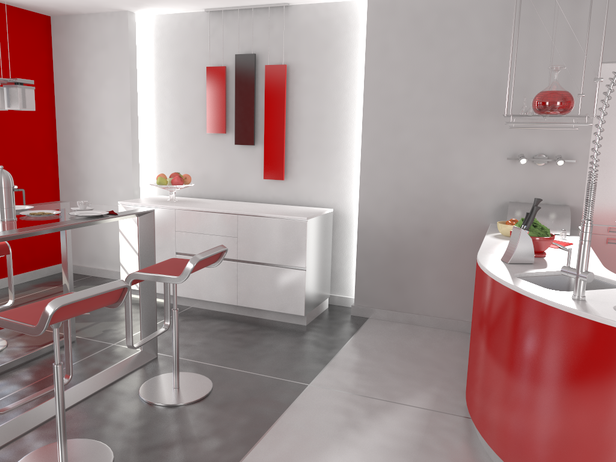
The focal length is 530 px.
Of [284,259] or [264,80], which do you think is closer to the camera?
[284,259]

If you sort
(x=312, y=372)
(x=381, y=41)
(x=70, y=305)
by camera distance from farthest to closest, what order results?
(x=381, y=41) > (x=312, y=372) > (x=70, y=305)

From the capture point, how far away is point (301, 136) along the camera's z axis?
4.72m

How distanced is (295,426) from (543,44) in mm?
3034

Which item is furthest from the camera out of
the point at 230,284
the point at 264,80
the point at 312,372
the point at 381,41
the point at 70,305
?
the point at 264,80

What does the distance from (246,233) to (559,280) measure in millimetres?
2435

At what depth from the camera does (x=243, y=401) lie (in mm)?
3009

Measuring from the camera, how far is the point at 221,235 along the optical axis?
4.38 m

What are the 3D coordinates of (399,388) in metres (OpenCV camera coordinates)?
(0.55, 0.95, 3.21)

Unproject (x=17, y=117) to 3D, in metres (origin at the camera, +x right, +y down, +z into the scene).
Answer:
(-2.75, -1.07, 5.05)

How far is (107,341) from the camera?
381 cm

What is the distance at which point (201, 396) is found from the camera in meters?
3.03

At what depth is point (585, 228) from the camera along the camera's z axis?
2027 millimetres

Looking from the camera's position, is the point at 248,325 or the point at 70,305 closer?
the point at 70,305

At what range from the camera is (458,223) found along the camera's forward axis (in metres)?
4.12

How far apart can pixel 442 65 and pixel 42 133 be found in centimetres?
390

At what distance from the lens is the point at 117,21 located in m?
5.01

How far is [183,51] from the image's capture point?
5034 mm

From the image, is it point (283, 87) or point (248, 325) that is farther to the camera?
point (283, 87)

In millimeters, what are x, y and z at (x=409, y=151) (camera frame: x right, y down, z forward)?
(798, -624, 4176)

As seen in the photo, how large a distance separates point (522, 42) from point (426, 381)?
8.01ft

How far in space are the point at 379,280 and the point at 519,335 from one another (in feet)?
7.29

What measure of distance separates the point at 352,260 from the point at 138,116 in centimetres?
259
